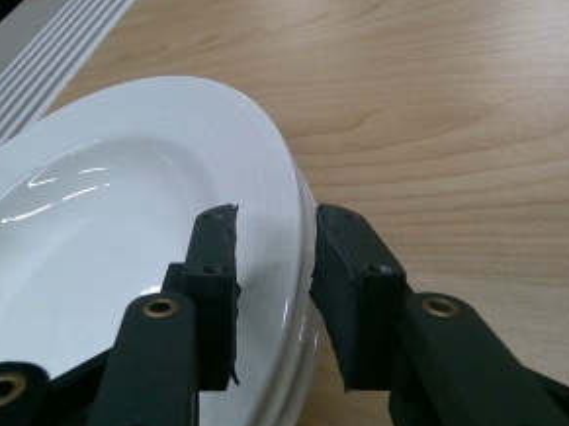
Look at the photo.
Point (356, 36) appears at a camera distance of 256 millimetres.
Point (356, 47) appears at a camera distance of 249 millimetres.
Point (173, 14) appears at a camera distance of 373 millimetres.
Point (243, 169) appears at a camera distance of 127 millimetres.
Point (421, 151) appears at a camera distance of 188 millimetres.
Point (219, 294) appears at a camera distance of 72 millimetres.
